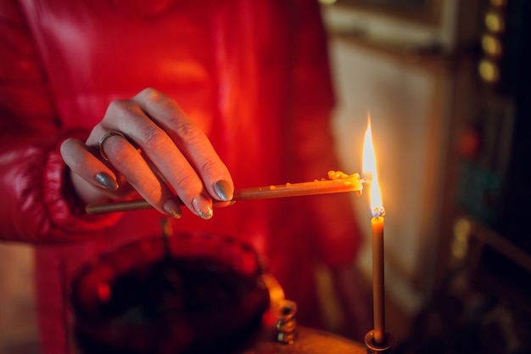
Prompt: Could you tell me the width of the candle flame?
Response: 0.3 inches.

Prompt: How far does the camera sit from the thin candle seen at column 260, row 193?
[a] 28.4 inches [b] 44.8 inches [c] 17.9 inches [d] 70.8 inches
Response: c

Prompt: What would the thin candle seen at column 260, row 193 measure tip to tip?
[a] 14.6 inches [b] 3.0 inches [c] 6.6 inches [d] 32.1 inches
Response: c

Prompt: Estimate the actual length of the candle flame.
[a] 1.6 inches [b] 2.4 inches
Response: b

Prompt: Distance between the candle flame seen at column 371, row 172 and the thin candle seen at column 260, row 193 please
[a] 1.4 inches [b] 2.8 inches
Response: b

